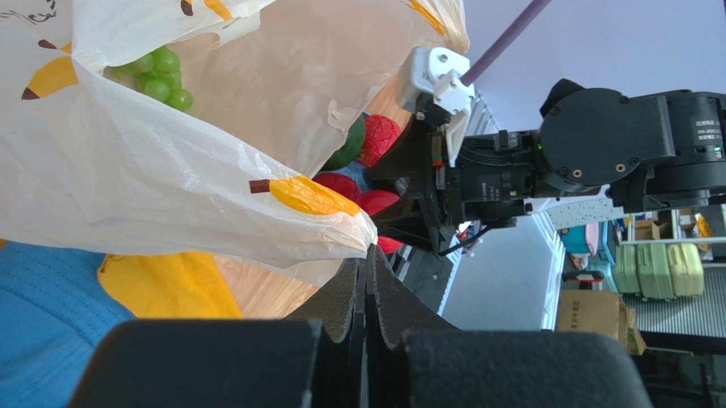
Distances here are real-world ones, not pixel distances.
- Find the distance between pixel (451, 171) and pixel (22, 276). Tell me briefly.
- Looks like 30 cm.
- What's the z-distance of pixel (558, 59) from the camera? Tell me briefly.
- I'd say 70 cm.
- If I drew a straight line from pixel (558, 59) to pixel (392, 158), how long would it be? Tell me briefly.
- roughly 53 cm
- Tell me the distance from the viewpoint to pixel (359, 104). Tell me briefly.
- The depth is 34 cm.
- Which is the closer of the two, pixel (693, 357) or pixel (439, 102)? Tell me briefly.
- Pixel (439, 102) is closest.
